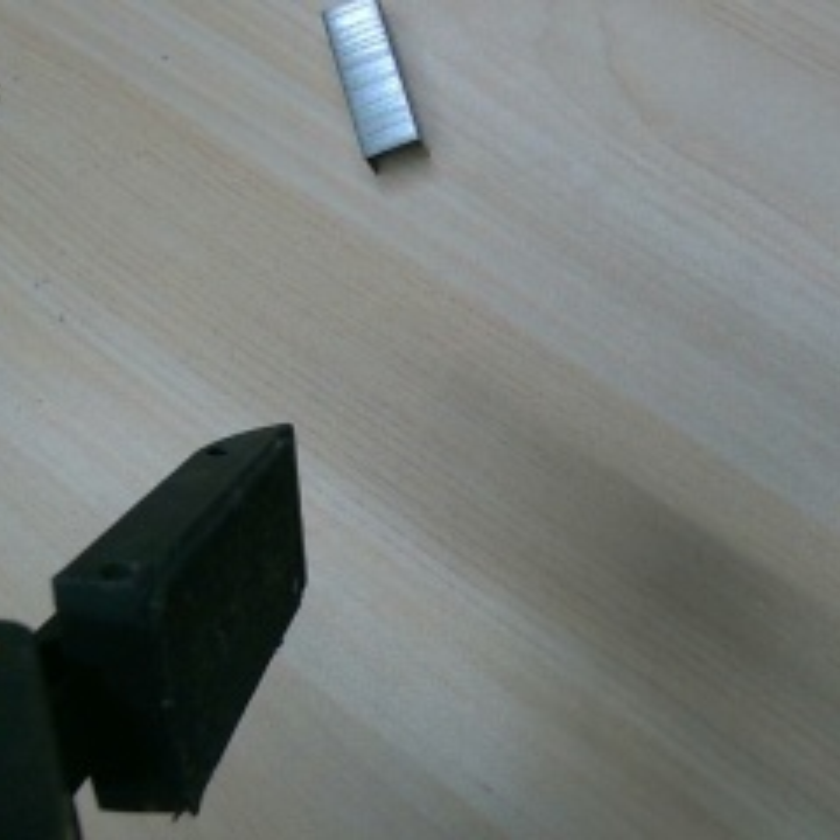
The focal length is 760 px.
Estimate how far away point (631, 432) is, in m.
0.147
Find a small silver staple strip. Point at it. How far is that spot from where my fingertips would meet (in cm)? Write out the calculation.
Where the fingertips would meet: pixel (584, 463), depth ≈ 11.2 cm
Small silver staple strip: pixel (386, 131), depth ≈ 15.4 cm
Forward = object depth - fingertip depth = 15.4 - 11.2 = 4.2 cm
Right of the fingertips ≈ -3.7 cm
Down from the fingertips ≈ -6.5 cm
Total distance = √(forward² + right² + down²) = √(4.2² + (-3.7)² + (-6.5)²) = 8.6 cm
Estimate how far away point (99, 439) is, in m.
0.162
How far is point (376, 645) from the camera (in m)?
0.148
